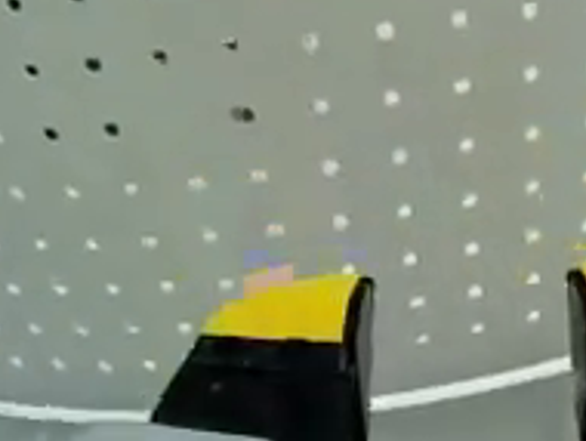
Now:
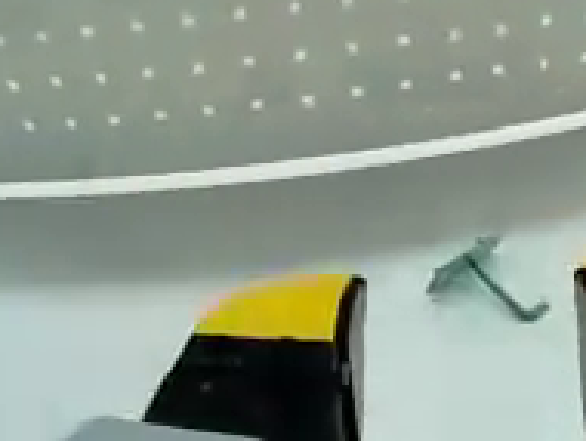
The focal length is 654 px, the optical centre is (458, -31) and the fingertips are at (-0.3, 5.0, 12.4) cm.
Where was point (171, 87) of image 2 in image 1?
[196, 303]
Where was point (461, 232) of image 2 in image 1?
out of view
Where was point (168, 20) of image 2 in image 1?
[187, 236]
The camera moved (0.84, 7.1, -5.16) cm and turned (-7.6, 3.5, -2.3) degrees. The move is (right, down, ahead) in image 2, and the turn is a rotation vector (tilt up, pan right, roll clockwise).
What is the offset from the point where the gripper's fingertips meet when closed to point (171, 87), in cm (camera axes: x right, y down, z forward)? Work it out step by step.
Match in image 1: (196, 303)
Lens distortion: too large to triangulate
Depth by eye ≈ 29.9 cm
Right of the camera ≈ -14.3 cm
Down from the camera ≈ 5.9 cm
Offset = (right, down, depth) - fingertips = (-14.3, 5.9, 29.9) - (-0.3, 5.0, 12.4) = (-14.0, 0.9, 17.5) cm
Is that point where the fingertips would close? no
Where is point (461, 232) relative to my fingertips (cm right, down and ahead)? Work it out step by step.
Match in image 1: out of view, so can't triangulate
Depth by eye ≈ 30.0 cm
Right of the camera ≈ 0.1 cm
Down from the camera ≈ 12.8 cm
Offset = (right, down, depth) - fingertips = (0.1, 12.8, 30.0) - (-0.3, 5.0, 12.4) = (0.4, 7.8, 17.6) cm
Is that point where the fingertips would close? no
